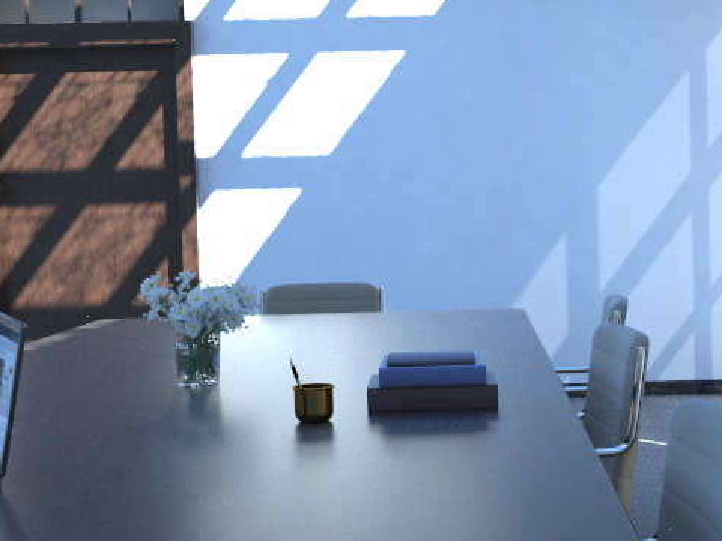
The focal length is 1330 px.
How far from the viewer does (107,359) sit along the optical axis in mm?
4263

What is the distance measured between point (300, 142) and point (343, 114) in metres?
0.32

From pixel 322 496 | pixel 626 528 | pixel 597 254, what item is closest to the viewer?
pixel 626 528

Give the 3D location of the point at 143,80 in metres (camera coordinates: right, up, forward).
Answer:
(-1.37, 1.21, 8.57)

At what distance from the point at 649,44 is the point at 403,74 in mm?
1558

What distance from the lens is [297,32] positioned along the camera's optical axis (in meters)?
8.43

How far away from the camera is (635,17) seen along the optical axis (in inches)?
325

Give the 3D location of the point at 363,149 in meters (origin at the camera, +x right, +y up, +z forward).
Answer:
(0.02, 0.76, 8.43)

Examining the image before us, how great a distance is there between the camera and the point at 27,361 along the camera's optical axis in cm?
430

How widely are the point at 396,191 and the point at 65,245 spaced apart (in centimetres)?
213

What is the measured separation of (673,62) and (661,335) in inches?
68.3

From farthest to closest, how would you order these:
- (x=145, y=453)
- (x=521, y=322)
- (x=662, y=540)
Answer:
(x=521, y=322) → (x=145, y=453) → (x=662, y=540)

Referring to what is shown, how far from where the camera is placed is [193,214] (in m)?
8.45

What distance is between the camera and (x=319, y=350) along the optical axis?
14.1 ft

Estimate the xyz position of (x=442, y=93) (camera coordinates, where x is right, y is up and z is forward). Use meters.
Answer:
(0.52, 1.11, 8.37)

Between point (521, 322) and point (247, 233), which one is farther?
point (247, 233)

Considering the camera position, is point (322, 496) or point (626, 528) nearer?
point (626, 528)

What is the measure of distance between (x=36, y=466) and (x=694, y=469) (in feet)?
3.95

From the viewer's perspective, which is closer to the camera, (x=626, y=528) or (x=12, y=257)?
(x=626, y=528)

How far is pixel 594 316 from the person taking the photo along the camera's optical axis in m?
8.37

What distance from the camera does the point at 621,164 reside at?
8304mm

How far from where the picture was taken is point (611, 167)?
8.31m

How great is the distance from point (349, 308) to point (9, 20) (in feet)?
12.2
